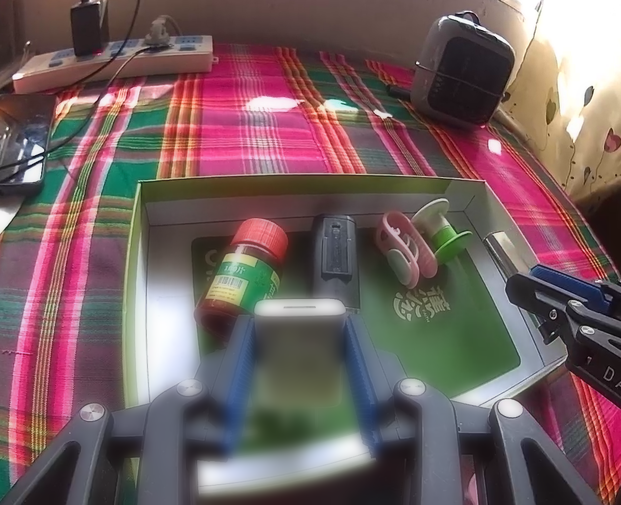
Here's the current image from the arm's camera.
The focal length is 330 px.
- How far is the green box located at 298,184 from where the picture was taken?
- Approx. 18.3 centimetres
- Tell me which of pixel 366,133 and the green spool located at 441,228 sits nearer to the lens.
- The green spool located at 441,228
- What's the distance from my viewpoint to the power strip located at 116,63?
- Approx. 26.9 centimetres
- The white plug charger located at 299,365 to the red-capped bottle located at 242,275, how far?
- Approx. 4.8 centimetres
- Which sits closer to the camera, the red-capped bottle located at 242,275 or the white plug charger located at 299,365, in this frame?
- The white plug charger
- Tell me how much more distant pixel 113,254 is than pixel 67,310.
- Approx. 2.6 centimetres
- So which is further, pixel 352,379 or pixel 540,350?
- Pixel 540,350
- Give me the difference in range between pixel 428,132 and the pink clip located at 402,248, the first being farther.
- Approx. 14.6 centimetres
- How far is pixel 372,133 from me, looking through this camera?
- Approx. 29.9 centimetres
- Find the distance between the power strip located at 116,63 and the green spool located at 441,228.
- Approx. 35.7 centimetres
